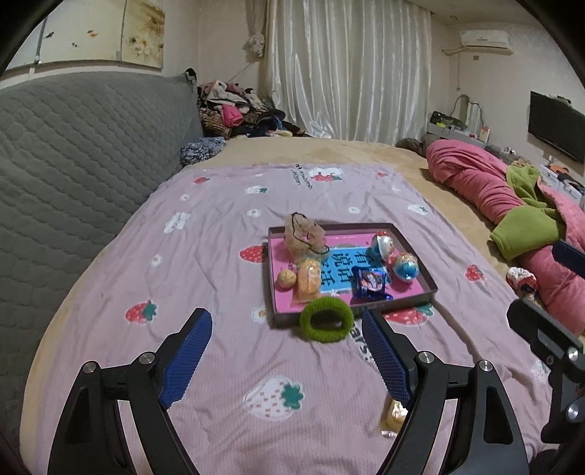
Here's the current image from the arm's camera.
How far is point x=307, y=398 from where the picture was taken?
~0.238 metres
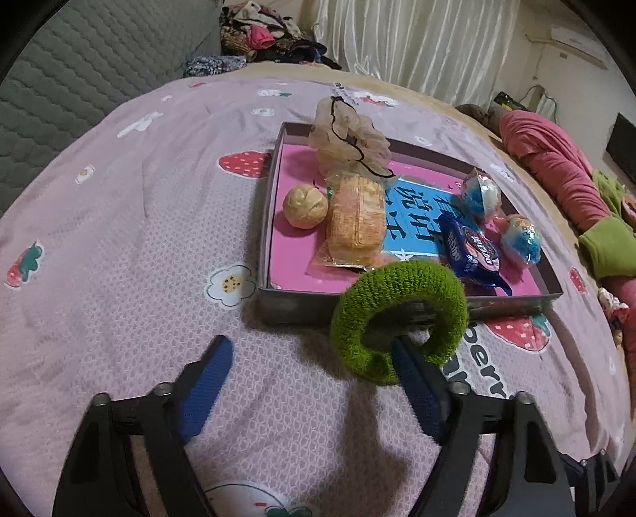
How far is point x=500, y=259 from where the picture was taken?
~0.205 metres
